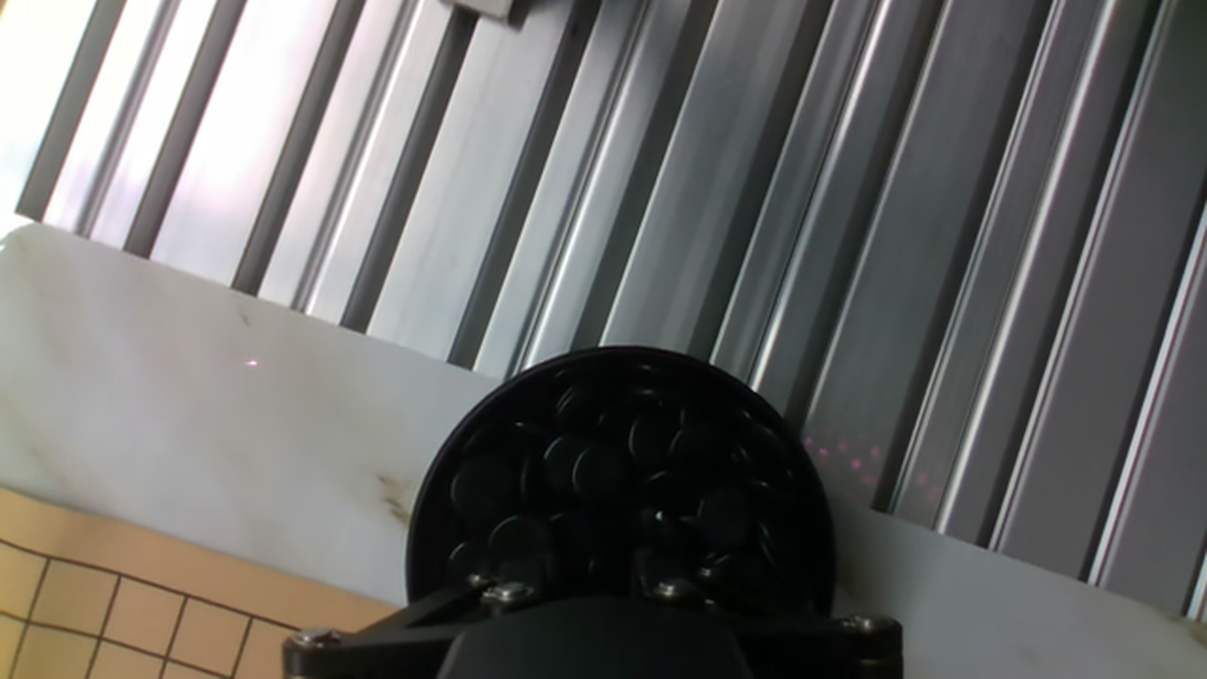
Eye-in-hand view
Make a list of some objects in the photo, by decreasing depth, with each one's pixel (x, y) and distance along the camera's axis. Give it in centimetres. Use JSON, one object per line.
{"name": "beige grid board", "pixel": [83, 596], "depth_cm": 29.2}
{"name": "black round disc", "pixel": [600, 474], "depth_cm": 26.5}
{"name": "black round bowl", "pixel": [579, 466], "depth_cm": 26.4}
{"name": "black round disc", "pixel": [723, 519], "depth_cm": 26.3}
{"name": "black round disc", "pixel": [483, 491], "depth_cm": 26.0}

